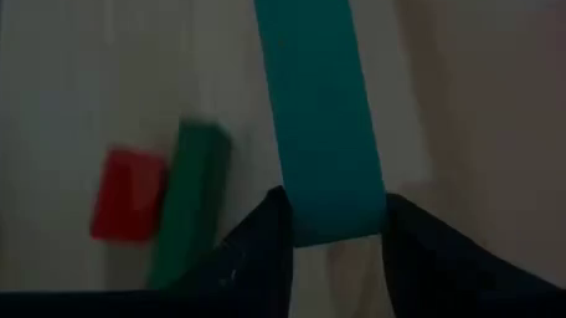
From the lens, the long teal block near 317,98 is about 9.9 cm away.
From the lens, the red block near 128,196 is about 14.3 cm away.
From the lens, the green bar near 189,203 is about 14.6 cm away.
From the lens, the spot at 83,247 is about 17.5 cm away.
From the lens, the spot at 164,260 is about 14.4 cm away.
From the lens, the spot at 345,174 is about 9.9 cm away.
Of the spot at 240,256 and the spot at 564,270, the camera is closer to the spot at 240,256.
